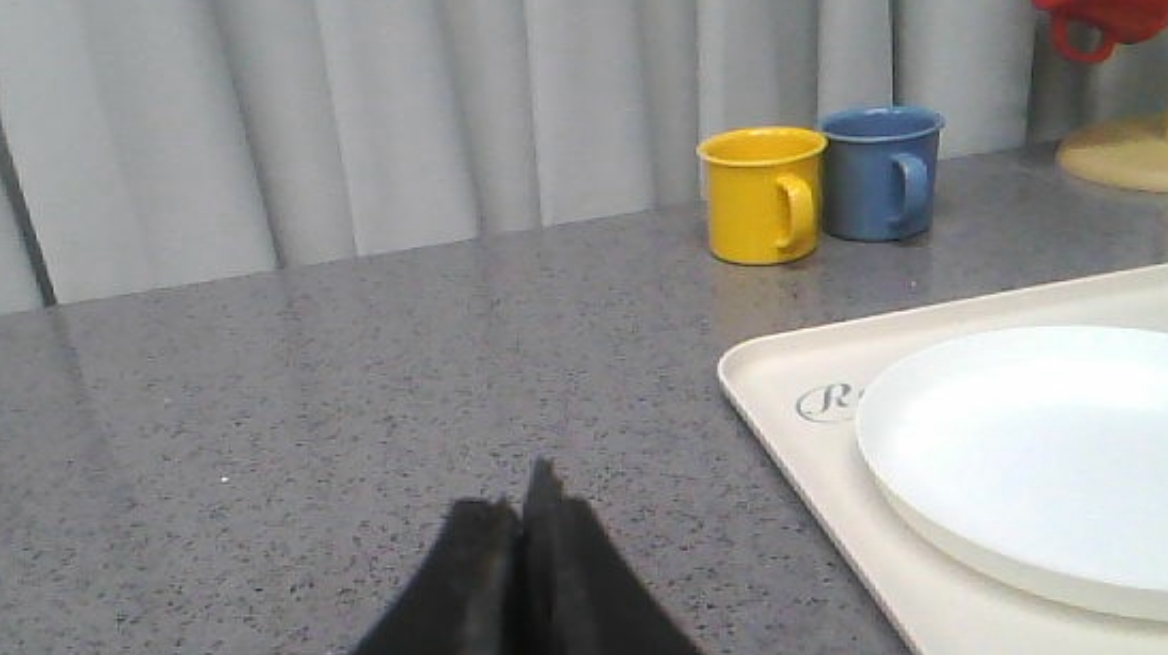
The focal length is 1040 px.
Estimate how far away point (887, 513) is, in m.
0.40
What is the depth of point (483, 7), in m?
0.71
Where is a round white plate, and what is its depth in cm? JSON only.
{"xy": [1038, 449], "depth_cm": 42.1}
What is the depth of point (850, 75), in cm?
75.3
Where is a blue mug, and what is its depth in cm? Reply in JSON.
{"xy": [880, 154], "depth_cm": 62.8}
